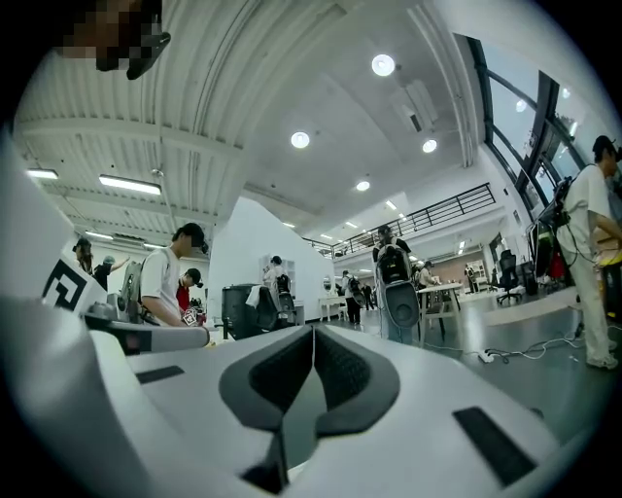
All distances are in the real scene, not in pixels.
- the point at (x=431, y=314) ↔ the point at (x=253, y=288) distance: 2.28 m
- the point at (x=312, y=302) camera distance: 4.39 m
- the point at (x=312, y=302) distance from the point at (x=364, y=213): 5.69 m
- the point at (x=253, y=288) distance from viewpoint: 1.84 m
